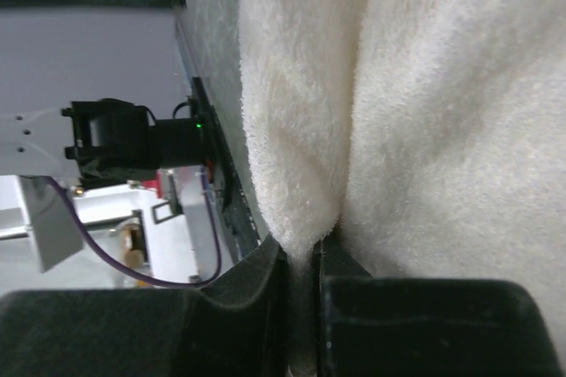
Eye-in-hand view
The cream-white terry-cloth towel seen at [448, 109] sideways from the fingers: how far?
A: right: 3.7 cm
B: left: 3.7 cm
A
